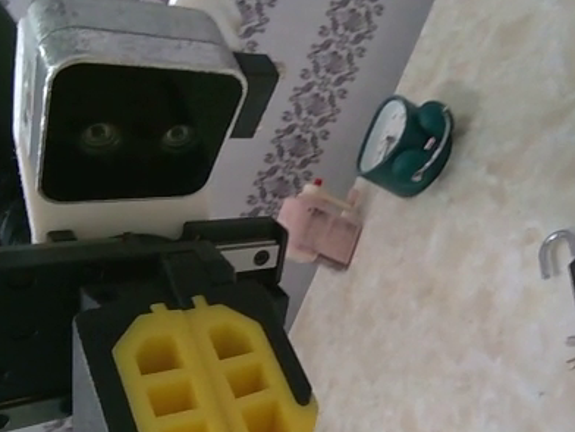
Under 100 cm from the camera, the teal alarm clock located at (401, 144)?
Yes

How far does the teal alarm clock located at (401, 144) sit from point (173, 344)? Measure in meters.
From point (173, 344) to the teal alarm clock located at (401, 144) it is 0.406 m.

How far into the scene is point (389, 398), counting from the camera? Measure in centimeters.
In camera coordinates, point (389, 398) has a depth of 46.3 cm.

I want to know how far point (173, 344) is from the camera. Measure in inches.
In camera coordinates, point (173, 344) has a depth of 5.6 in.

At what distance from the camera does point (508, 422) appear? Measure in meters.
The distance from the camera to point (508, 422) is 0.331 m.

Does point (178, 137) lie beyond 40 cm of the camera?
No

